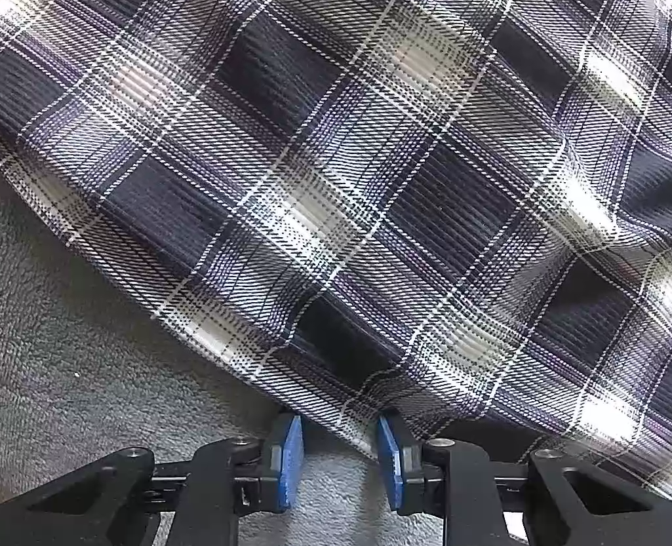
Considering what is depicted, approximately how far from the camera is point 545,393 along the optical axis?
133mm

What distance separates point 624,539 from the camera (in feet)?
0.191

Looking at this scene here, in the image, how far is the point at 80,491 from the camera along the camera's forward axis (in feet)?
0.260

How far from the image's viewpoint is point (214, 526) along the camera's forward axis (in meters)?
0.069

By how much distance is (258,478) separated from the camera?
0.302 ft

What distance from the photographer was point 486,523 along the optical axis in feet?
0.228
